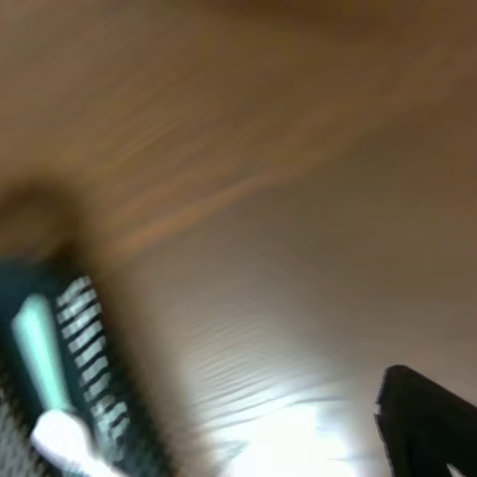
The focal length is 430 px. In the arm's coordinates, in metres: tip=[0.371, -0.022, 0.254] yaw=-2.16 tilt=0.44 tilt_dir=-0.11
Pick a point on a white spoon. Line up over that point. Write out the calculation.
White spoon: pixel (60, 437)
Going straight down, the gripper lands at: (253, 266)
Offset right in the picture ≈ -0.170 m
Offset up in the picture ≈ -0.161 m
Picture right, in the arm's axes = (cos(yaw), sin(yaw)) = (cos(-2.16), sin(-2.16)) = (-0.556, -0.831)
Picture up, in the arm's axes = (-sin(yaw), cos(yaw)) = (0.831, -0.556)
Move = offset right × picture right + offset up × picture up = -0.170 × (-0.556, -0.831) + (-0.161) × (0.831, -0.556) = (-0.039, 0.231) m
Target = tip + move = (0.371, -0.022) + (-0.039, 0.231) = (0.332, 0.209) m
Length of the move = √((-0.039)² + 0.231²) = 0.234 m
Lined up before moving (within 0.02 m)? 0.234 ≥ 0.02, so no
